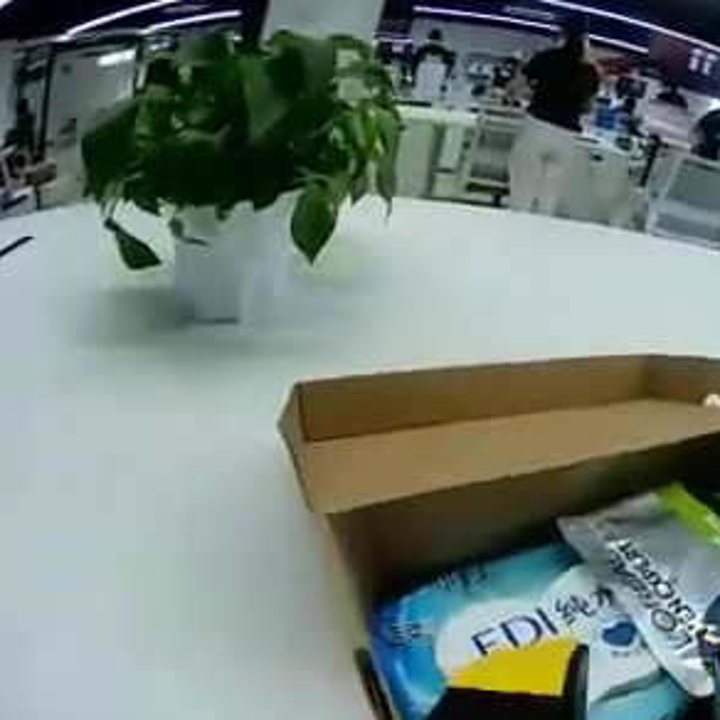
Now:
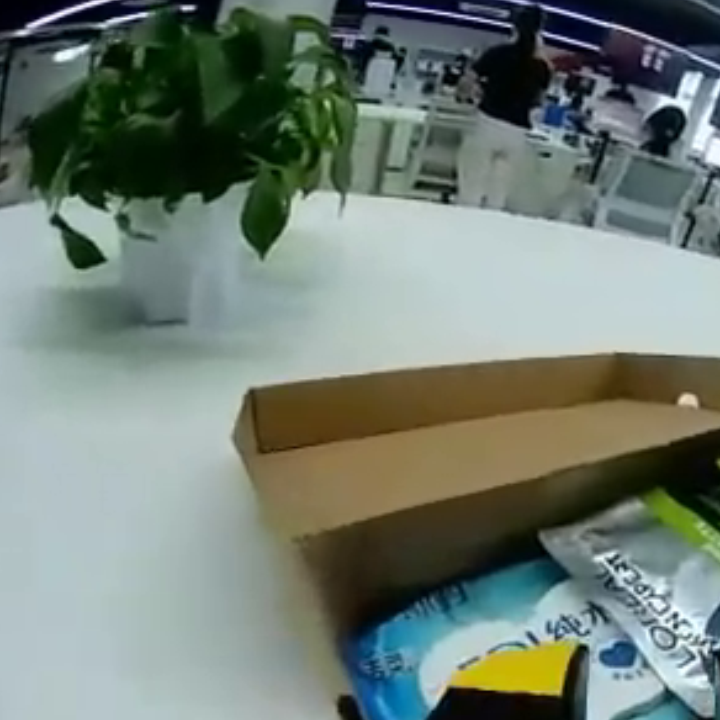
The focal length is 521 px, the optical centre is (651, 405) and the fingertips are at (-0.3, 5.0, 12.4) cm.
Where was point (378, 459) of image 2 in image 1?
[413, 449]
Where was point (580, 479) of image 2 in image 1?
[600, 471]
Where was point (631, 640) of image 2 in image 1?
[632, 621]
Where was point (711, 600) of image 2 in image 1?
[713, 589]
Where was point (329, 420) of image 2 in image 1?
[370, 413]
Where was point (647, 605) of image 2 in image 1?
[652, 590]
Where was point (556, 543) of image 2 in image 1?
[572, 530]
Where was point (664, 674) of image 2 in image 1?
[660, 654]
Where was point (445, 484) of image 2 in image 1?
[474, 471]
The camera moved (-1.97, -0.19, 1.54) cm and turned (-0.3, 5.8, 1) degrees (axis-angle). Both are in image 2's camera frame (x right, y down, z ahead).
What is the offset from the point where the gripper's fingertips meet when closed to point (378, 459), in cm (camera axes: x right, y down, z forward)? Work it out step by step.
Match in image 1: (413, 449)
Lens distortion: too large to triangulate
Estimated depth: about 24.3 cm
Right of the camera: about -14.2 cm
Down from the camera: about 2.8 cm
From the fingertips = (right, down, depth) - fingertips = (-14.2, 2.8, 24.3) - (-0.3, 5.0, 12.4) = (-13.9, -2.2, 11.9) cm
Is that point where the fingertips would close? no
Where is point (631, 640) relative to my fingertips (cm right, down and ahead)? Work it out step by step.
Match in image 1: (632, 621)
Lens distortion: noticeable, but triangulation still works here
With the camera's turn undone = (632, 621) rotated by (0.3, -5.8, -1) degrees = (583, 620)
Shift in x = 583 - 631 = -48 px
Pixels from centre = 583 - 651 = -68 px
Depth = (focal length * move right - pixels from centre * move ahead) / shift = (521 * (-1.97) - (-68) * 1.54) / (-48) = (-1026.37 - (-104.72)) / (-48) = -921.65 / (-48) = 19.2 cm
Right of the camera: about -0.8 cm
Down from the camera: about 9.4 cm
From the fingertips = (right, down, depth) - fingertips = (-0.8, 9.4, 19.2) - (-0.3, 5.0, 12.4) = (-0.5, 4.4, 6.8) cm
Is that point where the fingertips would close? no
